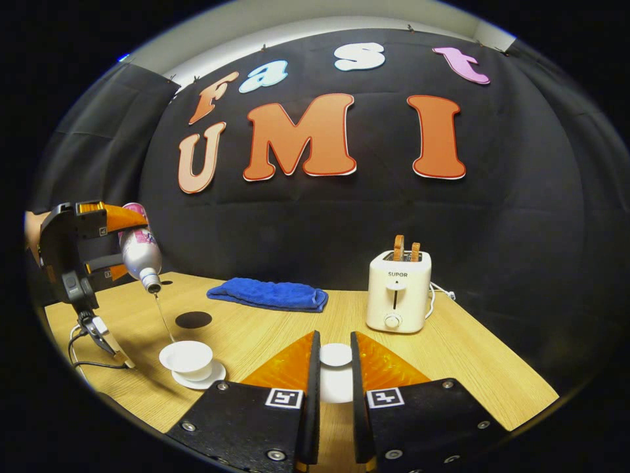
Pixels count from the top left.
> Find the distance between the table at column 468, row 368 and the camera. [centimeters]
23.5 centimeters
> Find the distance between the teacup at column 186, row 358 and the camera. [centimeters]
22.3 centimeters
> Find the distance between the coaster at column 193, row 320 and the camera. [centimeters]
48.2 centimeters
> Find the distance between the point at column 305, row 281 and the camera. [centimeters]
71.2 centimeters
